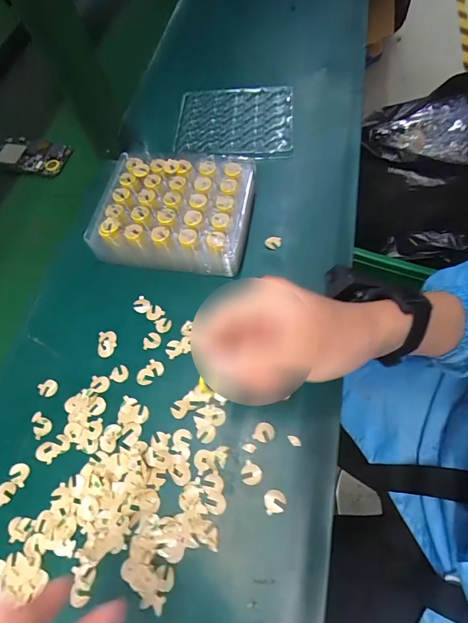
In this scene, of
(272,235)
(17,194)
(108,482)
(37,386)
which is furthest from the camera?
(17,194)

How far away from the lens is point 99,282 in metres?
0.399

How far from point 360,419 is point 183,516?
0.952 feet

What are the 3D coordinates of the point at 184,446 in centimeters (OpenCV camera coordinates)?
(-4.6, 12.6, 32.2)

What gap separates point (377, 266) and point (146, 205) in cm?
38.0

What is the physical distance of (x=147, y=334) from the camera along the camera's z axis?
37.3 centimetres

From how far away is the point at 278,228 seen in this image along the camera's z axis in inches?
16.37

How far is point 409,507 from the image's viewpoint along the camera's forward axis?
40.8cm

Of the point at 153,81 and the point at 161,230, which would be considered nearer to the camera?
the point at 161,230

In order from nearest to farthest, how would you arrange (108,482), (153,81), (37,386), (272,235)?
(108,482) < (37,386) < (272,235) < (153,81)

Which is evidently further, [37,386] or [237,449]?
[37,386]

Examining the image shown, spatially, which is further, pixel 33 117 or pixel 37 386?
pixel 33 117

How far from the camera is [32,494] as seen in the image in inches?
12.45

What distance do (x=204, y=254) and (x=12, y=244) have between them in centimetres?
33.5

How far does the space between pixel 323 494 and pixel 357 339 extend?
15.1 cm

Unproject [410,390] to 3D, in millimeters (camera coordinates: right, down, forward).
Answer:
(228, 102, 446)

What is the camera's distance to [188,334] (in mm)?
368

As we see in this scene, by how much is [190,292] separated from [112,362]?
11.2cm

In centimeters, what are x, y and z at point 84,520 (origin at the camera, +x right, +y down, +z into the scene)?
(-13.1, 18.4, 30.2)

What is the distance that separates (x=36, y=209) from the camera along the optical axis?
19.92 inches

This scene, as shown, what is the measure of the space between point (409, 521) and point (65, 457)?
0.391m

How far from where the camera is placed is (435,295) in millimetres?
313

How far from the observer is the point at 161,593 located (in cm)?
28.0
